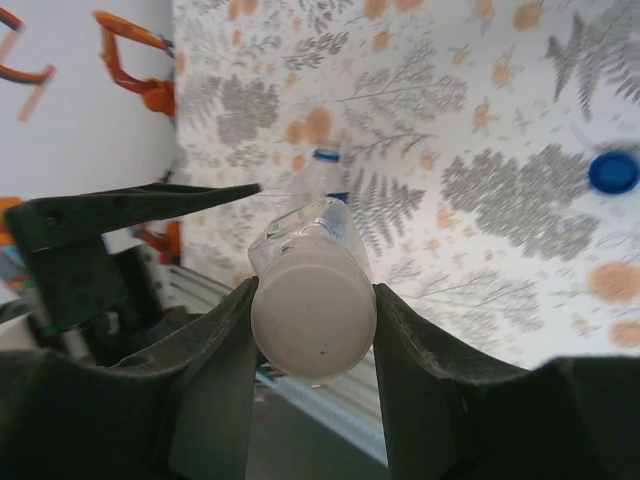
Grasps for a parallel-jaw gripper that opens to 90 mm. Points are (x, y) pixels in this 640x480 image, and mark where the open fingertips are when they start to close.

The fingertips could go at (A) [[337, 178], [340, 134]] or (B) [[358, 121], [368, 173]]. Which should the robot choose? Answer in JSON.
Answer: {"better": "A", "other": "misses"}

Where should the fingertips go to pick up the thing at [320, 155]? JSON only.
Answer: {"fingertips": [[339, 172], [340, 141]]}

